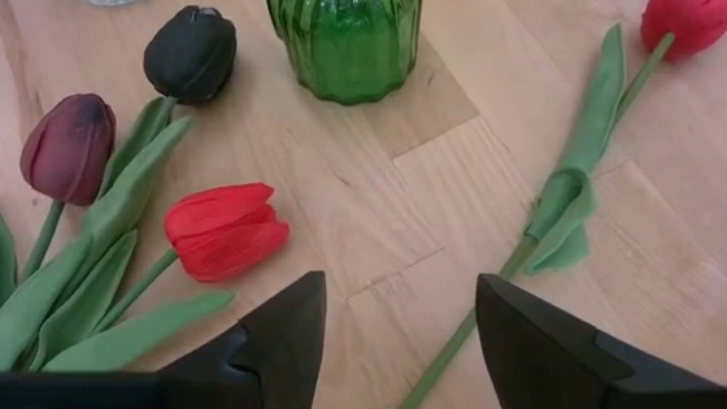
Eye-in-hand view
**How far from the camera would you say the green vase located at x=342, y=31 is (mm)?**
161

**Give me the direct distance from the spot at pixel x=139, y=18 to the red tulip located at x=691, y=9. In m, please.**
0.262

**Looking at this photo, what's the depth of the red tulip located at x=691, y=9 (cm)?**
17.7

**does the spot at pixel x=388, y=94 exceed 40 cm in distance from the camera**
no

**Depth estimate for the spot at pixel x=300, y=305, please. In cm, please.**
8.1

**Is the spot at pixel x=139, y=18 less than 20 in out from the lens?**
yes

